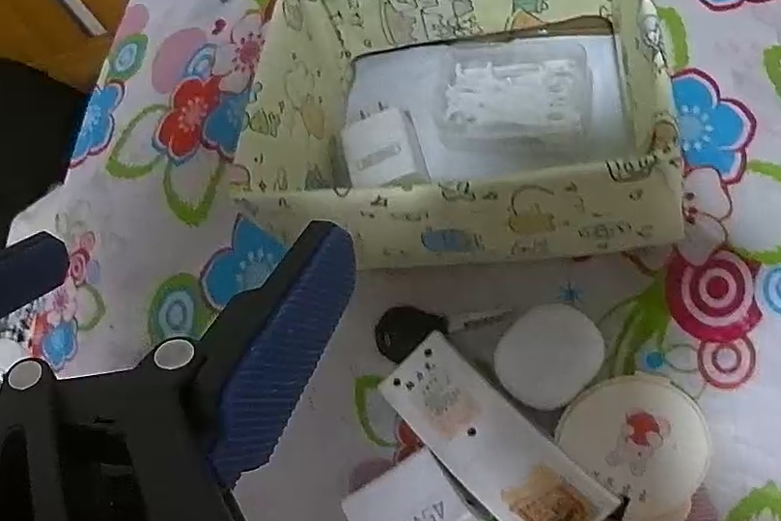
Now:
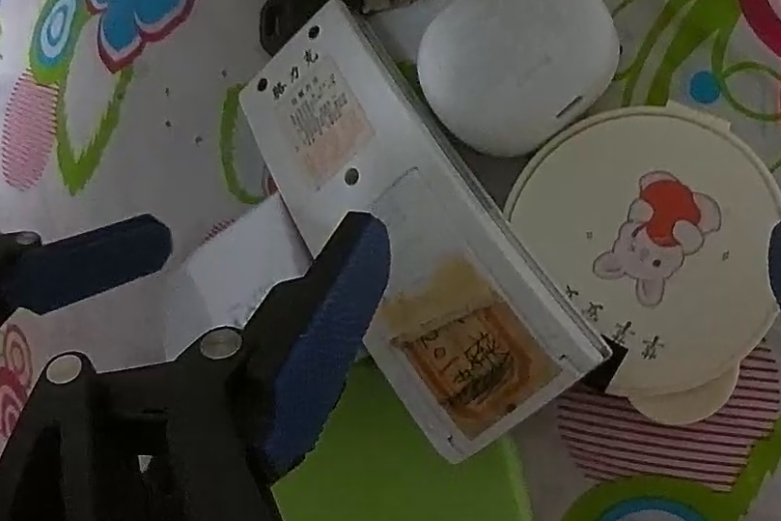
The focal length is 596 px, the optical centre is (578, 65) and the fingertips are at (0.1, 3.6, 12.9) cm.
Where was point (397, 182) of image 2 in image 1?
[500, 433]
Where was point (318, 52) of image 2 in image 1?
[434, 364]
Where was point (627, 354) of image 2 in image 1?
[630, 500]
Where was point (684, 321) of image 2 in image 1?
[658, 480]
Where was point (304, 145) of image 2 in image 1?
[436, 416]
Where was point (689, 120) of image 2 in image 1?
[648, 381]
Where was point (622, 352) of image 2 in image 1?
[627, 500]
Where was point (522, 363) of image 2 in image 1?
[581, 509]
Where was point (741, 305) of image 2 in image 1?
[686, 469]
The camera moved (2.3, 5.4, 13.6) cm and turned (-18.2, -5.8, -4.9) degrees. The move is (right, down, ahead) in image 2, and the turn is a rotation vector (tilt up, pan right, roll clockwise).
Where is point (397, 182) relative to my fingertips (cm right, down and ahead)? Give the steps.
Match in image 1: (500, 433)
Lens distortion: too large to triangulate
Estimated depth ≈ 13.5 cm
Right of the camera ≈ -4.3 cm
Down from the camera ≈ 2.8 cm
Offset = (right, down, depth) - fingertips = (-4.3, 2.8, 13.5) - (0.1, 3.6, 12.9) = (-4.4, -0.8, 0.6) cm
Between the fingers? maybe
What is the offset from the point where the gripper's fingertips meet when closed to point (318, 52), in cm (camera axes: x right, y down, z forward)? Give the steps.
Match in image 1: (434, 364)
Lens distortion: large, but it has little effect on this depth
With the camera's turn undone = (434, 364) rotated by (18.2, 5.8, 4.9) degrees = (493, 141)
Shift in x = 493 - 318 = 175 px
Pixels from centre = 493 - 578 = -85 px
Depth = (focal length · move right - pixels from centre · move ahead) / shift = (596 · 2.3 - (-85) · 13.6) / 175 = (1370.8 - (-1156)) / 175 = 2526.8 / 175 = 14.4 cm
Right of the camera ≈ -6.8 cm
Down from the camera ≈ -0.3 cm
Offset = (right, down, depth) - fingertips = (-6.8, -0.3, 14.4) - (0.1, 3.6, 12.9) = (-6.9, -3.9, 1.5) cm
Between the fingers? no
